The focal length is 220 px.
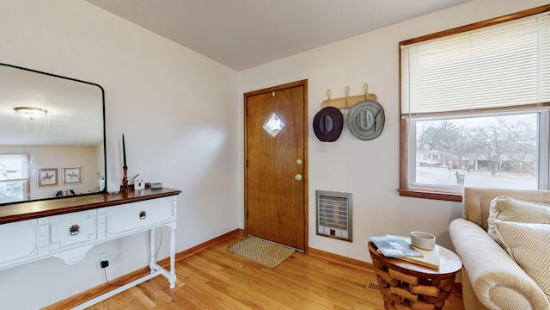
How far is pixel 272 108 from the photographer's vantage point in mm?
2830

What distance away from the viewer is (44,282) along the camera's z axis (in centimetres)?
156

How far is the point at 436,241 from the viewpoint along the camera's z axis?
74.6 inches

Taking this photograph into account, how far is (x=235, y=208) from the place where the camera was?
3184 mm

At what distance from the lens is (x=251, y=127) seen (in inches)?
121

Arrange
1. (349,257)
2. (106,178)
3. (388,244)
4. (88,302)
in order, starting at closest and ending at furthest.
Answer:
(388,244) < (88,302) < (106,178) < (349,257)

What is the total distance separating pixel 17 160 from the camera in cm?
145

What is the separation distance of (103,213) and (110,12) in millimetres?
1680

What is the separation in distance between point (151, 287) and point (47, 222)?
1018mm

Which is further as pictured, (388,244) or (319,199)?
(319,199)

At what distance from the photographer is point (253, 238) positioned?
2980mm

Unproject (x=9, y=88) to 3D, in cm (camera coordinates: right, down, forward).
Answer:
(-174, -44, 143)

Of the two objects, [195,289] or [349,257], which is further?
[349,257]

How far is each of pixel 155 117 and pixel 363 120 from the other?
82.4 inches

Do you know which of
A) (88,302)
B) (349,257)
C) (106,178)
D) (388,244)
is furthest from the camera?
(349,257)

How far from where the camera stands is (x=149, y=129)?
2160mm

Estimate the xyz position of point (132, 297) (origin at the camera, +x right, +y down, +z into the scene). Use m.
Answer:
(-1.15, 1.15, 1.76)

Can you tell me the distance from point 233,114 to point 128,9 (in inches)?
61.8

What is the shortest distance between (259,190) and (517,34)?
9.15 feet

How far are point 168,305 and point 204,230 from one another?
40.4 inches

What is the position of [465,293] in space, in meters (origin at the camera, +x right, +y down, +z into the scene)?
(1.30, 0.94, 1.49)

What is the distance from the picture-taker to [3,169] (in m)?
1.41

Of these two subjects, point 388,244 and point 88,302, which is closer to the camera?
point 388,244
